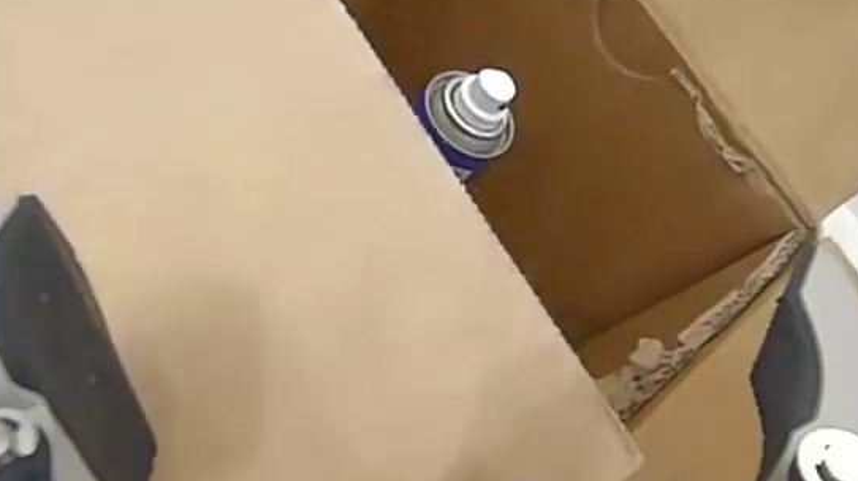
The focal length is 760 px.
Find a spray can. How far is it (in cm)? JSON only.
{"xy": [464, 109], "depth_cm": 31.3}
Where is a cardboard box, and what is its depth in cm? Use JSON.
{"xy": [724, 57], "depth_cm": 32.3}
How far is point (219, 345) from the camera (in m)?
0.15
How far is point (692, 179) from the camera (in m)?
0.34
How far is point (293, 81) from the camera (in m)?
0.17
